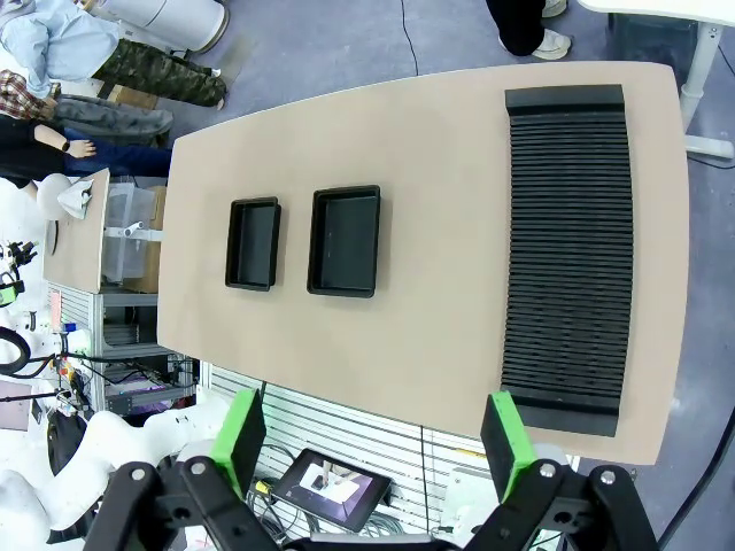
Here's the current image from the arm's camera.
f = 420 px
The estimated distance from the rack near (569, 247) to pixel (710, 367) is 43 inches.
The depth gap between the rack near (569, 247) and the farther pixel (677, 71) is 15 inches.
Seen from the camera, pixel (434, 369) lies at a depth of 25 inches.
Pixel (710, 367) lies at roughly 41 inches from the camera.
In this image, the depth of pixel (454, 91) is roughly 25 inches.
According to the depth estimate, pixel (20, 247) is 62 inches from the camera.
